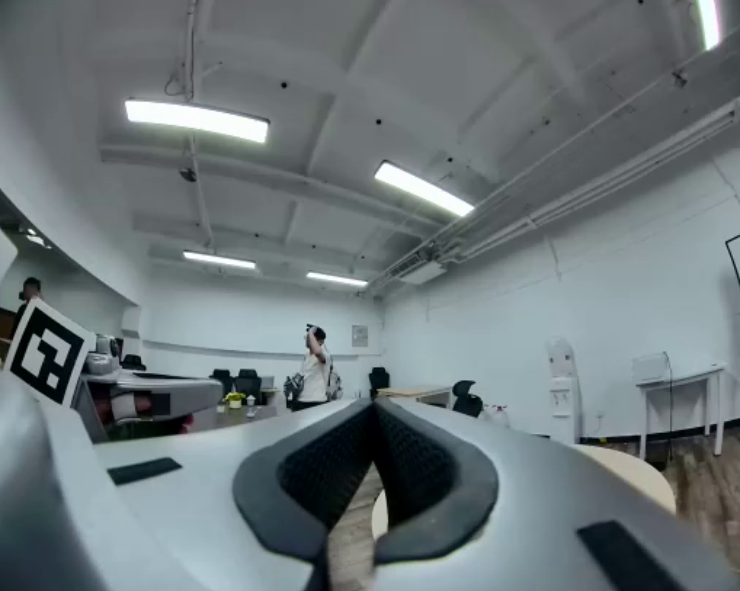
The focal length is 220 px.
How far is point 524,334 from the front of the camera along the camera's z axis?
8.769 feet

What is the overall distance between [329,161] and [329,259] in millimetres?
2066

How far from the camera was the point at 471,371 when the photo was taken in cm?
334.3

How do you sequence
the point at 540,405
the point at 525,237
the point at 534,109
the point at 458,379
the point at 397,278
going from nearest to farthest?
the point at 534,109 → the point at 540,405 → the point at 525,237 → the point at 458,379 → the point at 397,278

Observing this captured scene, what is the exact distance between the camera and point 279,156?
2364mm

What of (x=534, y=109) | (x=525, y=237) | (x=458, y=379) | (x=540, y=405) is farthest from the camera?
(x=458, y=379)

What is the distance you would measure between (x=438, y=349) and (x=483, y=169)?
3206 millimetres

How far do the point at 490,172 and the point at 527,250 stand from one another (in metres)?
1.264

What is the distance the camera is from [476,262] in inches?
140.98

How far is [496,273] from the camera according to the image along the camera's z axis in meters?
3.196

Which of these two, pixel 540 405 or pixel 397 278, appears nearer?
pixel 540 405

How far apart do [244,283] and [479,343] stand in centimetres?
483.1

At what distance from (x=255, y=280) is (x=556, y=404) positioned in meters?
5.705

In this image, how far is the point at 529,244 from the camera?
2.731 m

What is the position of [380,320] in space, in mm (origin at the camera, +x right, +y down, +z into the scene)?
(277, 680, 5976)

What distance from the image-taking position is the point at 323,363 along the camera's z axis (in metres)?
2.308

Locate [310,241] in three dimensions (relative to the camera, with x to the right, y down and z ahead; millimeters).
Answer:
(-1127, -1011, 4004)

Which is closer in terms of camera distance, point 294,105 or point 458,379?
point 294,105

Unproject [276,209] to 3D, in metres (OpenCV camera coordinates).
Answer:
(-1.452, -1.328, 3.145)

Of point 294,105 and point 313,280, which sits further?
point 313,280

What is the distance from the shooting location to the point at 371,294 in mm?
5957

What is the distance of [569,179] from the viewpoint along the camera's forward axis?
206.4cm

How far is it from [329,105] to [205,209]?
88.41 inches
